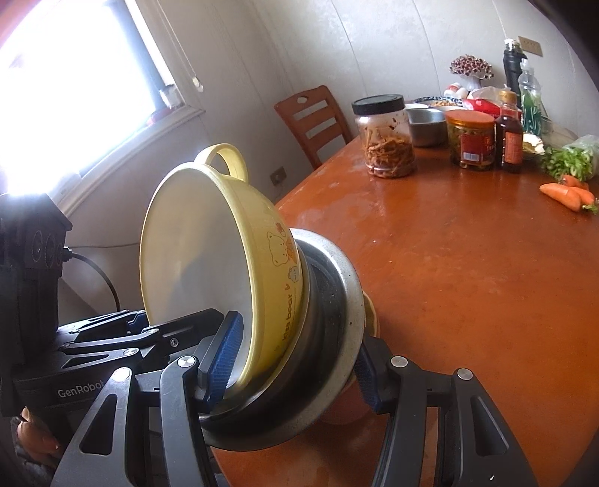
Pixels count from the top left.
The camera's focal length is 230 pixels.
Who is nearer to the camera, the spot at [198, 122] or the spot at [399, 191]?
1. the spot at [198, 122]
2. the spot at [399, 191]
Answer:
2. the spot at [399, 191]
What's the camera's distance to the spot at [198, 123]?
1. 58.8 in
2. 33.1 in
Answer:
2. 33.1 in
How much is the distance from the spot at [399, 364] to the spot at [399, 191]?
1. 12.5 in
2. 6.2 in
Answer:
1. 12.5 in
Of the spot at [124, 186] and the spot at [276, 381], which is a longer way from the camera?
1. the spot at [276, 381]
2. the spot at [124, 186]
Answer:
2. the spot at [124, 186]
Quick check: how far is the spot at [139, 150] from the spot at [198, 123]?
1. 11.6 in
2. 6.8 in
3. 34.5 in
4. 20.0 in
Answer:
1. 11.6 in
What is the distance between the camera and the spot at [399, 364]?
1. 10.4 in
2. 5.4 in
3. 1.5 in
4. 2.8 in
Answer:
4. 2.8 in
